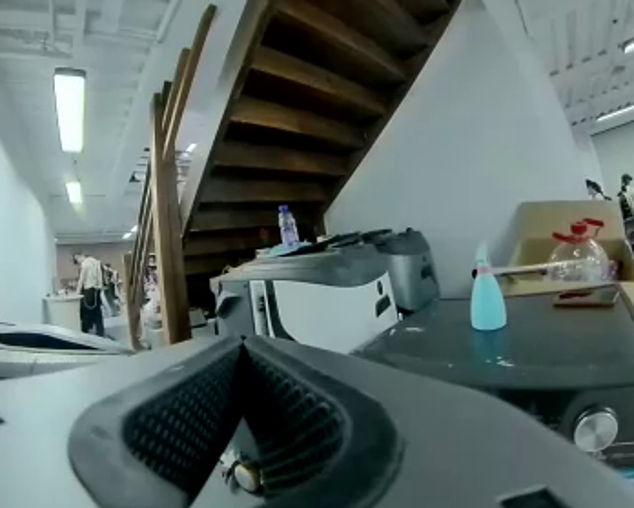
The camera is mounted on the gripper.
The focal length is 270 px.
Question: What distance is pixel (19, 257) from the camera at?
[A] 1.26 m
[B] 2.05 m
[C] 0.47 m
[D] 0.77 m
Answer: [B]

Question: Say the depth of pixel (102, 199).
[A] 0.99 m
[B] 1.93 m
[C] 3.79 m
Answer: [C]

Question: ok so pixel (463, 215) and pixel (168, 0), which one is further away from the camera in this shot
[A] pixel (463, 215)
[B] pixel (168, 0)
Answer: [A]

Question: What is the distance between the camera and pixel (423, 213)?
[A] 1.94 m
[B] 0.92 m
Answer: [A]

